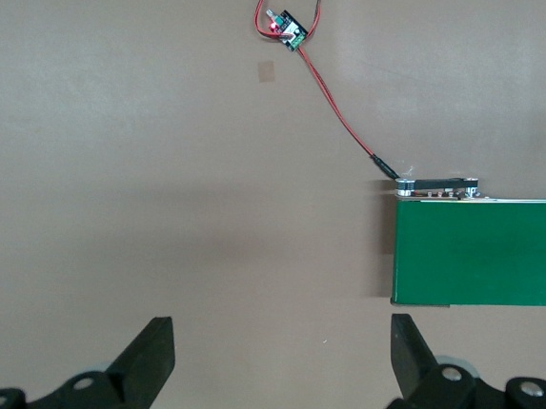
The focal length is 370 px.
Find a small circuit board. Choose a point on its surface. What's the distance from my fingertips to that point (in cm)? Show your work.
Where the fingertips would meet: pixel (284, 324), depth ≈ 16.4 cm
Small circuit board: pixel (284, 24), depth ≈ 52.2 cm
Ahead = object depth − fingertip depth = 52.2 − 16.4 = 35.8 cm
Right of the fingertips ≈ -2.3 cm
Down from the fingertips ≈ -29.0 cm
Straight-line distance = √(ahead² + right² + down²) = √(35.8² + (-2.3)² + (-29.0)²) = 46.1 cm
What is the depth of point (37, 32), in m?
0.542
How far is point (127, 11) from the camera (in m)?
0.535
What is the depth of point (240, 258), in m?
0.586
